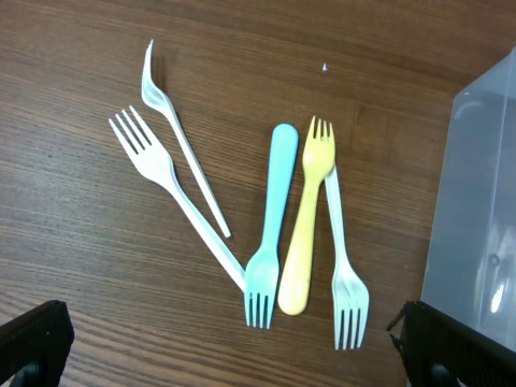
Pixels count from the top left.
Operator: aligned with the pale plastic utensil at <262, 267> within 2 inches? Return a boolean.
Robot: False
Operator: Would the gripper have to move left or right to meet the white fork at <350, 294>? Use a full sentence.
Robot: To reach the white fork at <350, 294>, the hand has to go right.
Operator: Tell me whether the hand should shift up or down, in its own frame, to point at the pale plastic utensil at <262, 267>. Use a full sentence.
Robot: In the end effector's frame, pointing straight at the pale plastic utensil at <262, 267> requires the gripper to move down.
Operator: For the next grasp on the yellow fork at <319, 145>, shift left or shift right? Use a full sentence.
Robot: In the photo, the yellow fork at <319, 145> is found to the right of the gripper.
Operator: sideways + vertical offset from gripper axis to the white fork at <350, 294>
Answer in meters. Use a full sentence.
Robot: To center the white fork at <350, 294> on the tool axis, the gripper moves 0.085 meters right and 0.110 meters down.
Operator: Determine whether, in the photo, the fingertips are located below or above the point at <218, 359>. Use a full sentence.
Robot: The fingertips appear above the point at <218, 359> in the photo.
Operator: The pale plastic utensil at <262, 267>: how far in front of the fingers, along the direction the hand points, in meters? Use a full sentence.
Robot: The approach-axis offset between the TCP and the pale plastic utensil at <262, 267> is 0.139 meters.
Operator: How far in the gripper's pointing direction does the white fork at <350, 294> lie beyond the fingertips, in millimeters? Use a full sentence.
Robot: The fingertips would come level with the white fork at <350, 294> after a forward move of 132 millimeters.
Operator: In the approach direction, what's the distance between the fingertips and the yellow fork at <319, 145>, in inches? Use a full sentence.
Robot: Depth-wise, along the approach, the yellow fork at <319, 145> lies in front of the fingers by 7.9 inches.
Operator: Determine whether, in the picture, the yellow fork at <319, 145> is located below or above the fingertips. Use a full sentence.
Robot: The yellow fork at <319, 145> appears above the fingertips in the picture.
